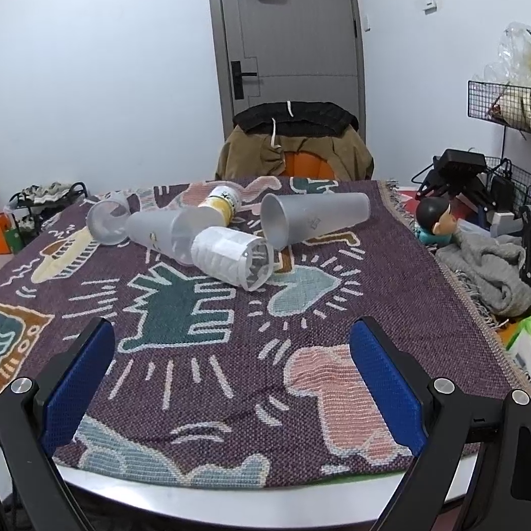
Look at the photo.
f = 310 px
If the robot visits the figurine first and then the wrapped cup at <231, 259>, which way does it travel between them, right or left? left
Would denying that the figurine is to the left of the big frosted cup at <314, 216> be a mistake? no
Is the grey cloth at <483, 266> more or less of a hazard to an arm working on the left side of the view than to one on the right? less
